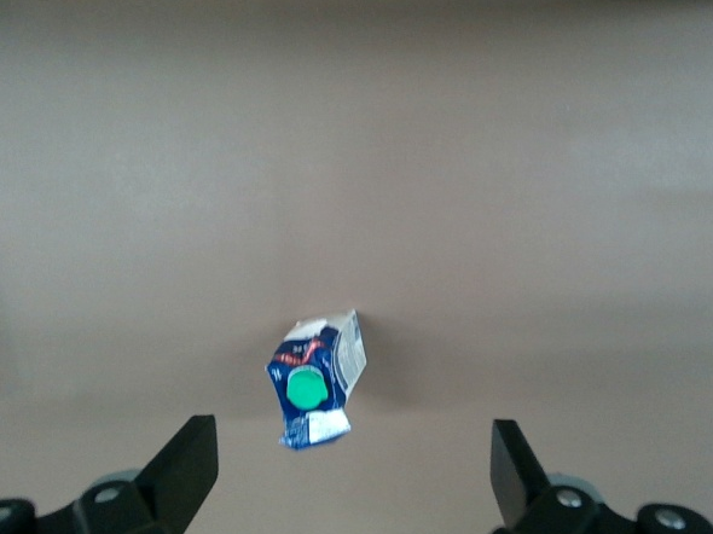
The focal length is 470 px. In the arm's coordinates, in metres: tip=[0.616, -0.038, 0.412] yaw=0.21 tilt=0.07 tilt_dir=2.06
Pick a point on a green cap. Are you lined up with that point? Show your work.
Green cap: at (307, 390)
Spot straight below the gripper: (384, 292)
Gap right in the picture ≈ -0.063 m
Gap up in the picture ≈ -0.064 m
Picture right, in the arm's axes = (cos(yaw), sin(yaw)) = (cos(0.21), sin(0.21)) = (0.978, 0.208)
Picture up, in the arm's axes = (-sin(yaw), cos(yaw)) = (-0.208, 0.978)
Move = gap right × picture right + gap up × picture up = -0.063 × (0.978, 0.208) + (-0.064) × (-0.208, 0.978) = (-0.048, -0.076) m
Target = tip + move = (0.616, -0.038) + (-0.048, -0.076) = (0.568, -0.114) m
Distance to move = √((-0.048)² + (-0.076)²) = 0.090 m
Lined up (within 0.02 m)? 0.090 ≥ 0.02, so no
